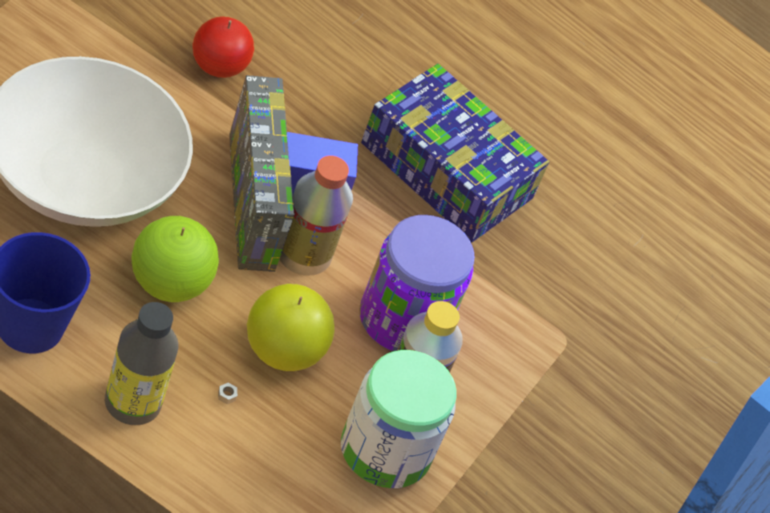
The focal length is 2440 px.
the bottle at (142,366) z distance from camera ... 7 ft
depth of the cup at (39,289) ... 7 ft
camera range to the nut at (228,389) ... 7 ft
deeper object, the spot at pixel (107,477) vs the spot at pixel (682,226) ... the spot at pixel (107,477)
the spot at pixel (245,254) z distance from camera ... 8 ft
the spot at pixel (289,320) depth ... 7 ft
